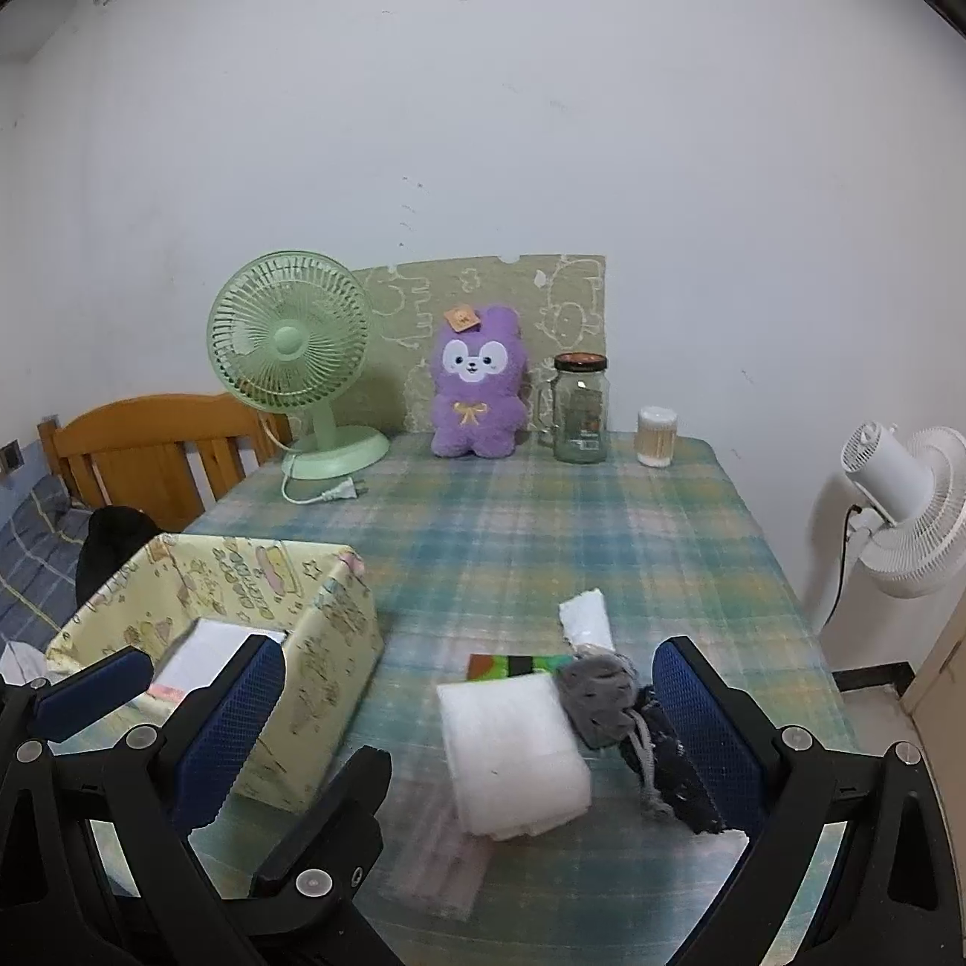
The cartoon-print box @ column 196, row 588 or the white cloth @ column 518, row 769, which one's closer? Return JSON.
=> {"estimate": "white cloth"}
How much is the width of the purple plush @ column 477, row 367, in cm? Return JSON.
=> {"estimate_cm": 12.2}
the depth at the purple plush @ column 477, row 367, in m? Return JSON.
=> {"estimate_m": 0.610}
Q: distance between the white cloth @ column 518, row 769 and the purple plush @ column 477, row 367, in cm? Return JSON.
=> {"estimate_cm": 52.0}
